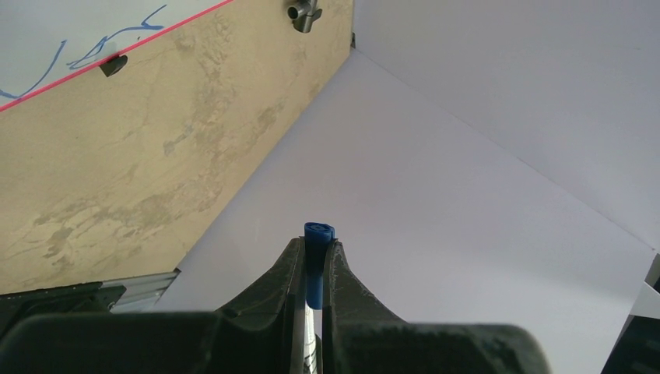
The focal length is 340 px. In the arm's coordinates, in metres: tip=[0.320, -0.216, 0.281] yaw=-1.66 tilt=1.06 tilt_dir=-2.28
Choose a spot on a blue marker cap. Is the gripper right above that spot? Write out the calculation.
Blue marker cap: pixel (319, 231)
Spot straight below the gripper: (20, 32)
Gap right in the picture ≈ 0.004 m
Gap up in the picture ≈ 0.019 m, ignoring height (the point only appears below the landing spot because of the viewpoint)
Picture right, in the arm's axes = (cos(yaw), sin(yaw)) = (cos(-1.66), sin(-1.66)) = (-0.089, -0.996)
Picture up, in the arm's axes = (-sin(yaw), cos(yaw)) = (0.996, -0.089)
Move = gap right · picture right + gap up · picture up = 0.004 · (-0.089, -0.996) + 0.019 · (0.996, -0.089) = (0.019, -0.006) m
New position = tip + move = (0.320, -0.216) + (0.019, -0.006) = (0.339, -0.222) m
Distance to move = √(0.019² + (-0.006)²) = 0.01992 m
Lined up (within 0.02 m)? 0.01992 < 0.02, so yes
